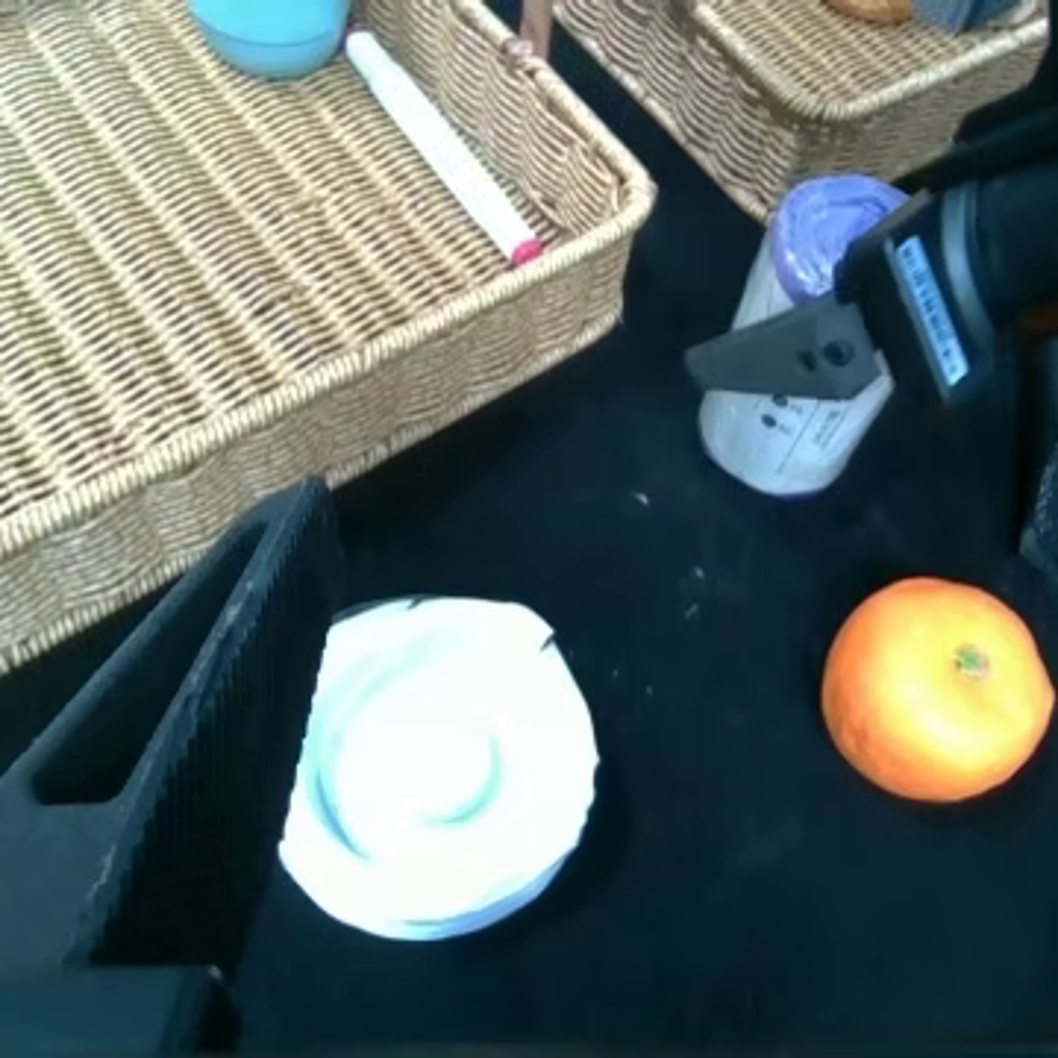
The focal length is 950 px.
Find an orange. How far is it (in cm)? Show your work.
Location: (938, 689)
Edge pixels: (855, 611), (1015, 771)
Size in pixels = sqrt((1015 - 855)^2 + (771 - 611)^2) = 226 px
Real size: about 7.1 cm
Distance from the camera = focal length * real size / size in pixels = 950 * 7.1 / 226 = 29.8 cm
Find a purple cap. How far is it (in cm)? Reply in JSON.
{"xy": [836, 207], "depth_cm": 30.7}
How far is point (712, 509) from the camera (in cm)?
37.7
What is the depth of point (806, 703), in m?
0.345
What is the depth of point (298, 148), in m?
0.418
